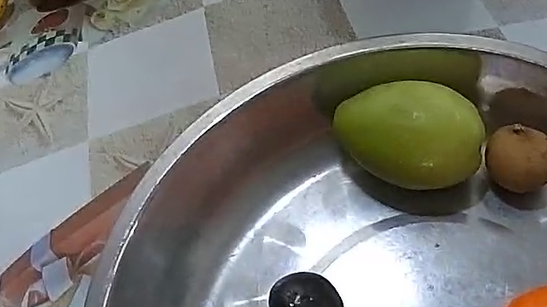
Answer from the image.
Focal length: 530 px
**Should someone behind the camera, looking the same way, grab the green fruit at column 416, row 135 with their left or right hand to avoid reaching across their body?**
right

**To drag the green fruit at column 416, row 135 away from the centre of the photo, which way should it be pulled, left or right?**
right

